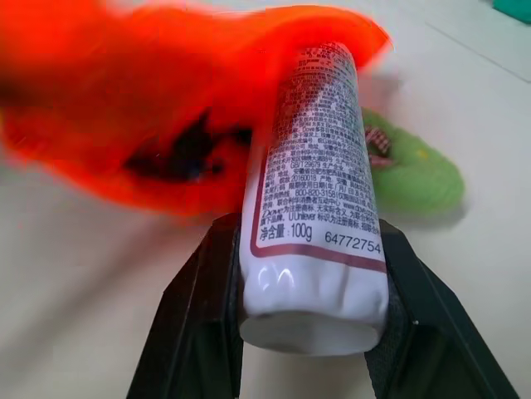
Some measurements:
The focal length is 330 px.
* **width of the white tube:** 3 centimetres.
